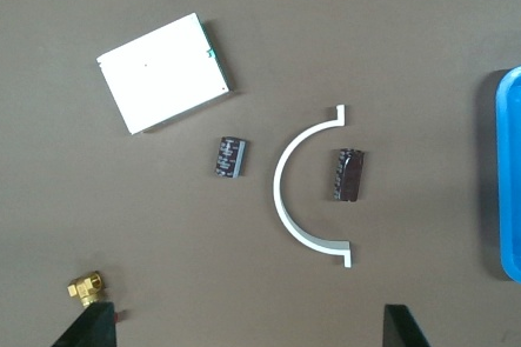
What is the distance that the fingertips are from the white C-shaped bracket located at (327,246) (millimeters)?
414 millimetres.
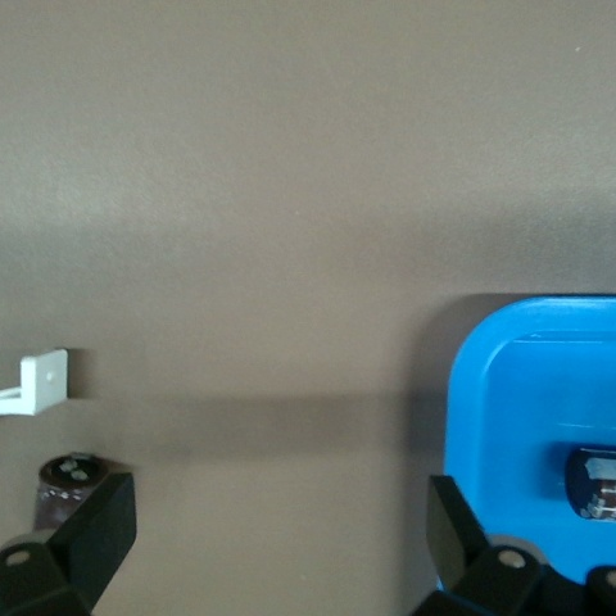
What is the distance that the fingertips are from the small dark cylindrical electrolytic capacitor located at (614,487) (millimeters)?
141 millimetres.
